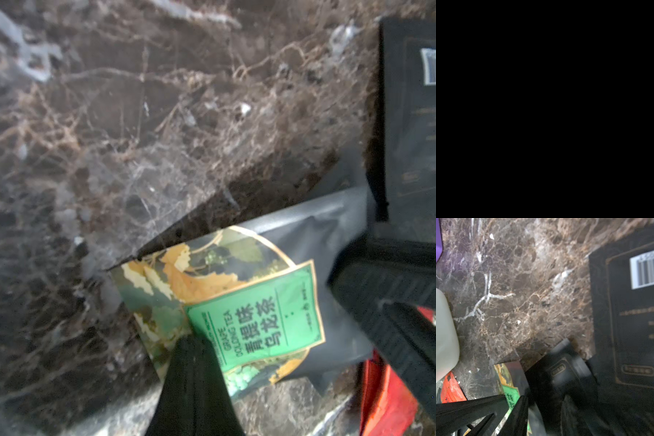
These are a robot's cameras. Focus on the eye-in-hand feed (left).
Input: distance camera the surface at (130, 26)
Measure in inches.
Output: 2.8
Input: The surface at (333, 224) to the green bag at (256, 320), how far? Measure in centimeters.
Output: 4.5
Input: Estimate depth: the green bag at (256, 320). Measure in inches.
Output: 3.7
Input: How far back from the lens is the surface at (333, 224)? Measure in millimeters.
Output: 96
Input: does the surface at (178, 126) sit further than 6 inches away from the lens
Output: No.
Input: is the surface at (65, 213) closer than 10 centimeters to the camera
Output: Yes.
